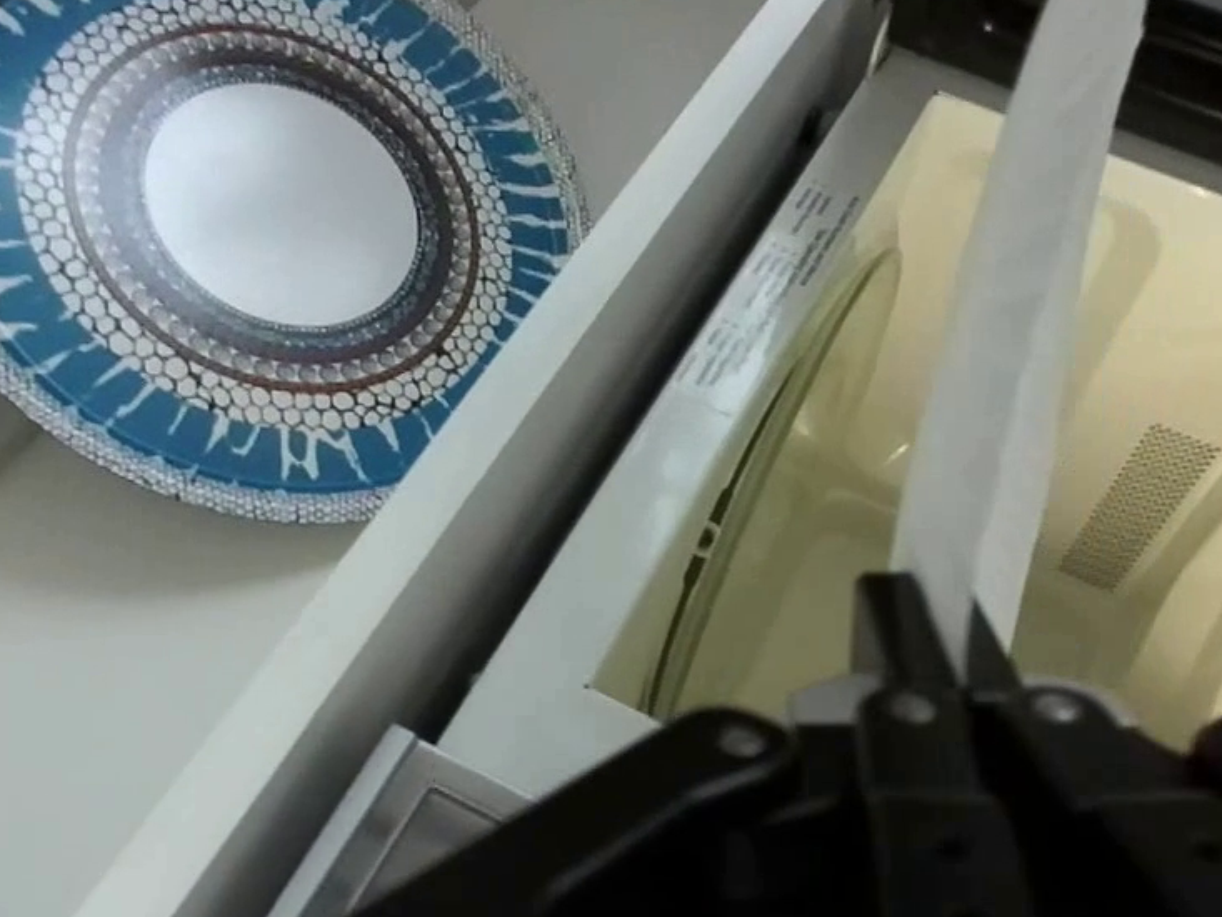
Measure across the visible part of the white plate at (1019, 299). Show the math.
Real size ≈ 1.8 cm
Edges: (957, 273), (1077, 298)
Size in pixels = sqrt((1077 - 957)^2 + (298 - 273)^2) = 123 px
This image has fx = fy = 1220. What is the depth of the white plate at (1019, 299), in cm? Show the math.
Depth = focal length * real size / size in pixels = 1220 * 1.8 / 123 = 17.9 cm
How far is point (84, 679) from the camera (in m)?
0.69
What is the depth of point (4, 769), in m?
0.65
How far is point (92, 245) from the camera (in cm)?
70.4
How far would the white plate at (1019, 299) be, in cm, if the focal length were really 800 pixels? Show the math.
Depth = focal length * real size / size in pixels = 800 * 1.8 / 123 = 11.7 cm
